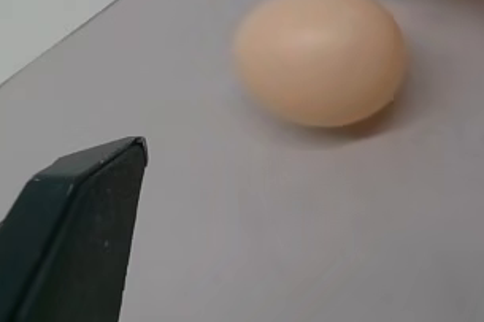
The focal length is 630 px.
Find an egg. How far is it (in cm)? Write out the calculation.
Position in the image: (319, 54)
Edge pixels: (235, 56), (408, 56)
Span in pixels = 408 - 235 = 173 px
True span ≈ 4.7 cm
Distance = focal length · true span / span in pixels = 630 · 4.7 / 173 = 17.1 cm
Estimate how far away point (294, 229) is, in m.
0.166
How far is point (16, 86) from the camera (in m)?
0.240
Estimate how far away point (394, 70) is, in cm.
16.8
